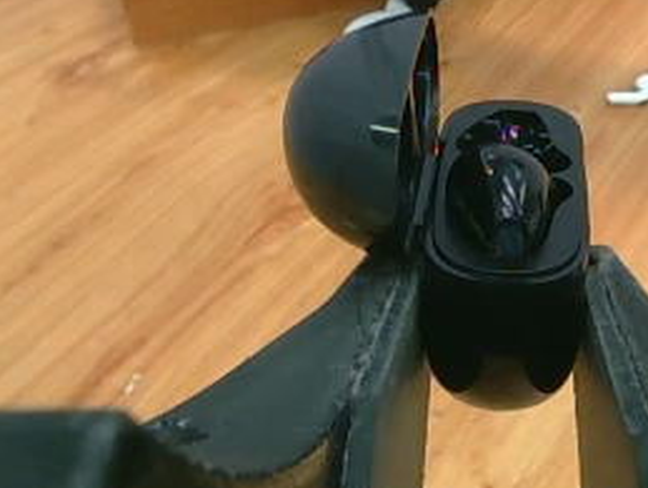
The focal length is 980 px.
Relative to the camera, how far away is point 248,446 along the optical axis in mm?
73

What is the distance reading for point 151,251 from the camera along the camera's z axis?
463 millimetres

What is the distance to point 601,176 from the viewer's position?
1.512 ft

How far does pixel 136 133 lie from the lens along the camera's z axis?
1.763 ft

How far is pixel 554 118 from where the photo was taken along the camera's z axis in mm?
136

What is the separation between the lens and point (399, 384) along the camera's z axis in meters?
0.097

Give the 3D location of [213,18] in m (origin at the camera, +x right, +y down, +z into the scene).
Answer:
(-0.066, -0.137, 0.604)

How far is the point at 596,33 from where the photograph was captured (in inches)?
22.17

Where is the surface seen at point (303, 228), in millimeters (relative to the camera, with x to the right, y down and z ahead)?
(-8, -8, 460)

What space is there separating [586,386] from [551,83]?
0.440m

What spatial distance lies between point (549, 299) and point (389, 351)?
0.073 ft

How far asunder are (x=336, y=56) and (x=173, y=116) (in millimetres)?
430

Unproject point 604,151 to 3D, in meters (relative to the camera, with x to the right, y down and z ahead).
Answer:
(0.140, -0.046, 0.477)

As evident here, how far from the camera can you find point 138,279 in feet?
1.471

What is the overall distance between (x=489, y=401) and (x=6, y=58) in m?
0.549

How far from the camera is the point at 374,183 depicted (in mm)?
113

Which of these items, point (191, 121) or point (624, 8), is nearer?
point (191, 121)

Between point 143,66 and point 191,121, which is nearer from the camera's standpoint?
point 191,121

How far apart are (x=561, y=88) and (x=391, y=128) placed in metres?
0.434

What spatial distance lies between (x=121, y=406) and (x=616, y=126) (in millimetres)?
272

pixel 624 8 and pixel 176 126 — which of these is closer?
pixel 176 126
